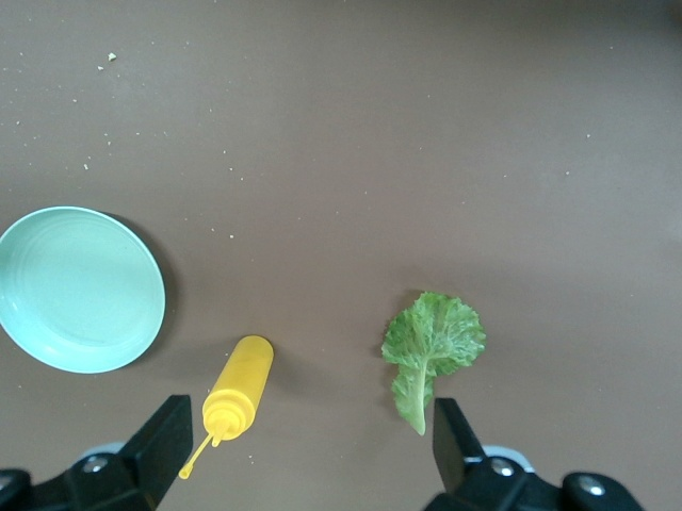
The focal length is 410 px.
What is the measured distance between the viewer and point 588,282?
0.502 m

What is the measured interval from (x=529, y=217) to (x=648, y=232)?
0.487ft

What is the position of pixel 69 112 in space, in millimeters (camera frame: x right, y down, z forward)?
(-302, -160, 450)

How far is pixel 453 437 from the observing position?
0.119m

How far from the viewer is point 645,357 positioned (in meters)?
0.524

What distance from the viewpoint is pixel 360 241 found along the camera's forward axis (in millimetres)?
486

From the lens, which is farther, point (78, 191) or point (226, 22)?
point (78, 191)

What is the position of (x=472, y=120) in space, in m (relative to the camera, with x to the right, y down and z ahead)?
(0.144, -0.153, 0.460)

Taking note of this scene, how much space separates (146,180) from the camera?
1.530ft

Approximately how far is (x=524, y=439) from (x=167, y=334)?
48.2 centimetres

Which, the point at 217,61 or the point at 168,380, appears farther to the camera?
the point at 168,380

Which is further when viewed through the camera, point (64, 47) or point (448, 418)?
point (64, 47)

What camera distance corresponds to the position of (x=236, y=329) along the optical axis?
50.6 centimetres

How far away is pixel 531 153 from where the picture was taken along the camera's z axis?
46.9 centimetres

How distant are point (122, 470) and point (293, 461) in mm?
489

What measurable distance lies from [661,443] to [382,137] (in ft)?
1.804

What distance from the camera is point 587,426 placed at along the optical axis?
0.542 meters
